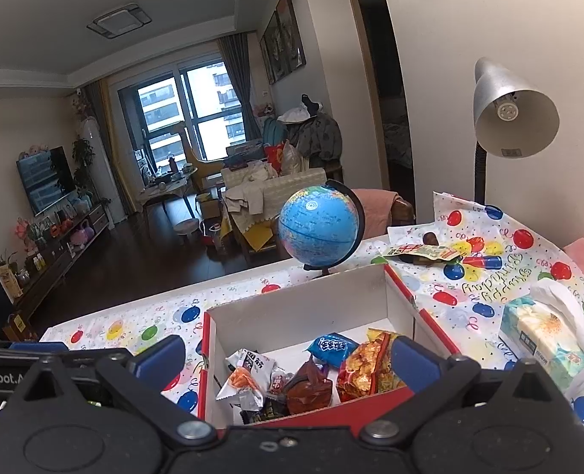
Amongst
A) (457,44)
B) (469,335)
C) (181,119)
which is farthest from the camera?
(181,119)

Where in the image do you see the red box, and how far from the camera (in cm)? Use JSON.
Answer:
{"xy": [420, 315], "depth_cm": 36.1}

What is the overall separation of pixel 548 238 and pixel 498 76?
0.48 m

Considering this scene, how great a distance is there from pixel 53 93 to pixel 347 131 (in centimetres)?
417.0

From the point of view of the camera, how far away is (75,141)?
12.260 feet

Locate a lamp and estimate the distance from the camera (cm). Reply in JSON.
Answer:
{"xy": [510, 110], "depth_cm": 36.4}

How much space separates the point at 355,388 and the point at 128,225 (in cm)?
461.5

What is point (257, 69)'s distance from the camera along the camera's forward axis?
435.7cm

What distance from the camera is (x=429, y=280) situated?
56.7 cm

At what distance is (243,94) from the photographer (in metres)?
4.53

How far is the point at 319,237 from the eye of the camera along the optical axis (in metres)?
0.50

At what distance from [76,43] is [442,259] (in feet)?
14.04

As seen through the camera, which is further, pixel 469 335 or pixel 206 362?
pixel 469 335

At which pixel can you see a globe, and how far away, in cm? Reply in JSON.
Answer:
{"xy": [318, 228], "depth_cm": 49.7}

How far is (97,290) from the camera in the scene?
2485 millimetres

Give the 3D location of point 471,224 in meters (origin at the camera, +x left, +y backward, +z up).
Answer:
(-0.392, -0.617, 0.035)

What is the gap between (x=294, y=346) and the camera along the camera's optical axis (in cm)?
49.3

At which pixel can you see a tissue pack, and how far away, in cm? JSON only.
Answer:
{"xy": [553, 341], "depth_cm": 27.9}

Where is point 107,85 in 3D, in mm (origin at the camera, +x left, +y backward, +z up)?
(2901, -4040, 2494)

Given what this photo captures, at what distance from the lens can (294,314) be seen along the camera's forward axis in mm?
474

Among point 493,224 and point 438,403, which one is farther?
point 493,224
